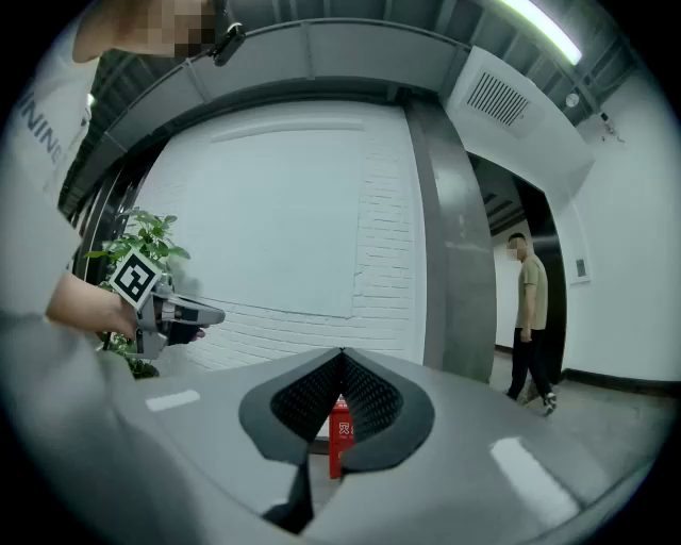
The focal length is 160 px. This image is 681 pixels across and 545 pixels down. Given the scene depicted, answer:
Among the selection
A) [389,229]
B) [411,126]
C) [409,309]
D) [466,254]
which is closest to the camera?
[466,254]

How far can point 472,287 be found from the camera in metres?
0.724

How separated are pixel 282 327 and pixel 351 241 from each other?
682 mm

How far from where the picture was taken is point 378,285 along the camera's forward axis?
3.140ft

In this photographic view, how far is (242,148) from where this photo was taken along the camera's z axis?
1.200 m

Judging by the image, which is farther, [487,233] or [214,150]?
[214,150]

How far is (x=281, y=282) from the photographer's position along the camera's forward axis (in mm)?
955

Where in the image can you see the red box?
(341, 432)

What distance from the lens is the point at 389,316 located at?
0.921 meters

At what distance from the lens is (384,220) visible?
1041mm

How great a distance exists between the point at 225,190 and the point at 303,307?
1180 mm

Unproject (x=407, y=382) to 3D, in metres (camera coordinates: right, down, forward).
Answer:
(0.031, 0.054, 0.064)

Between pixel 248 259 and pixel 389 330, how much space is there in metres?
1.008

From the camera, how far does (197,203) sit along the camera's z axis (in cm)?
107.8

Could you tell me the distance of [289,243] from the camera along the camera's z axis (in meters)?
1.004

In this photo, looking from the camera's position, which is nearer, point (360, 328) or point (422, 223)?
point (360, 328)

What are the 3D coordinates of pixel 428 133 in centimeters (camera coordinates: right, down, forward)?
(67.8, -106.7, 95.3)

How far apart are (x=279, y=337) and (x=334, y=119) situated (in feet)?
6.303
